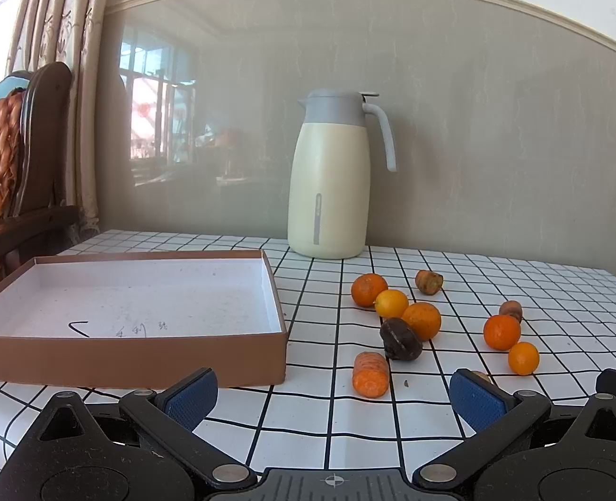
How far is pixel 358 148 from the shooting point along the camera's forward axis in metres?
0.536

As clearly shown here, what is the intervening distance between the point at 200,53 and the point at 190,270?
0.488 m

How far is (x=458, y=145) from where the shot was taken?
62.1 centimetres

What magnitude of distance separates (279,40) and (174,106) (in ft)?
0.831

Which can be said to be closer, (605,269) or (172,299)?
(172,299)

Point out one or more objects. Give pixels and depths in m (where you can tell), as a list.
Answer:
- dark round fruit (400, 333): 0.287 m
- empty brown cardboard box (122, 333)
- cream thermos jug (330, 177): 0.531 m
- carrot chunk (371, 374): 0.244 m

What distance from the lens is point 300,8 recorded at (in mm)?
588

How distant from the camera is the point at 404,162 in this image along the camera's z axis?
0.644 meters

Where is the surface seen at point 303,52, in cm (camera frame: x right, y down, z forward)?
(-1.6, -38.6, 61.3)

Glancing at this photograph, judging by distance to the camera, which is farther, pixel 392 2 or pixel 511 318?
pixel 392 2

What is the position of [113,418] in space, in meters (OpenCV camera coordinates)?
(-0.054, 0.044, 0.078)

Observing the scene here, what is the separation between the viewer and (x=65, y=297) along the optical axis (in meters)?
0.371

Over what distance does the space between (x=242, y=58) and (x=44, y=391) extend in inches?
25.62

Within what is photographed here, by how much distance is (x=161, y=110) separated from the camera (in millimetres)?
674

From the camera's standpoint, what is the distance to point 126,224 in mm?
748

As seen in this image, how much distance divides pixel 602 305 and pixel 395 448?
1.570 feet

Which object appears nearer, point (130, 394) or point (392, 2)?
point (130, 394)

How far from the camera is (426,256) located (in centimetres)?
61.4
